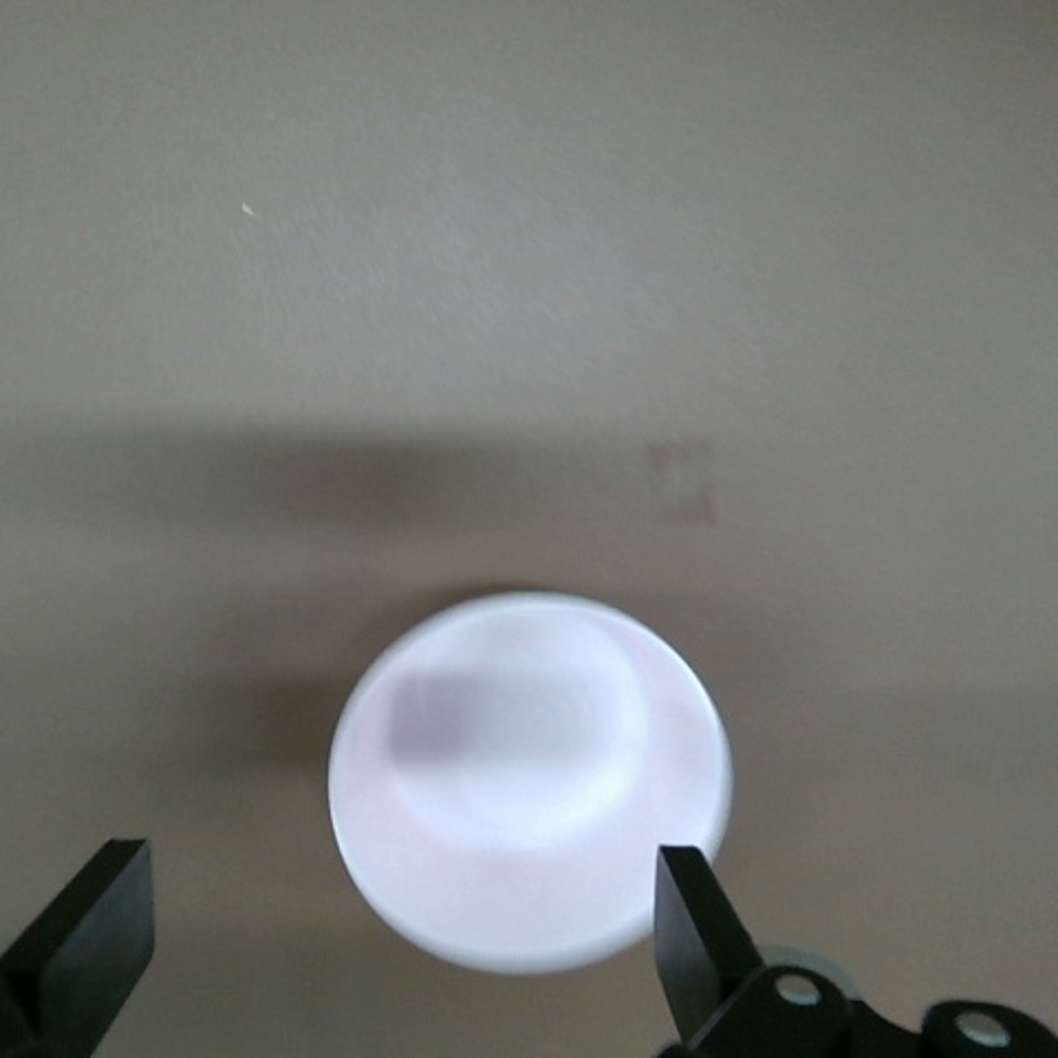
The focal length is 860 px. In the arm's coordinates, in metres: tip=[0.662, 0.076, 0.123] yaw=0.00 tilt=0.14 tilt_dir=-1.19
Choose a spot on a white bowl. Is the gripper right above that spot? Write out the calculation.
White bowl: pixel (530, 743)
Going straight down, the gripper lands at: (409, 646)
Error right in the image ≈ 0.041 m
Error up in the image ≈ -0.041 m
Image right, in the arm's axes = (cos(yaw), sin(yaw)) = (cos(0.00), sin(0.00)) = (1.000, 0.000)
Image up, in the arm's axes = (-sin(yaw), cos(yaw)) = (0.000, 1.000)
Move = error right · image right + error up · image up = 0.041 · (1.000, 0.000) + (-0.041) · (0.000, 1.000) = (0.041, -0.041) m
Goal = tip + move = (0.662, 0.076) + (0.041, -0.041) = (0.703, 0.035) m
Distance to move = √(0.041² + (-0.041)²) = 0.058 m
Lined up (within 0.02 m)? 0.058 ≥ 0.02, so no
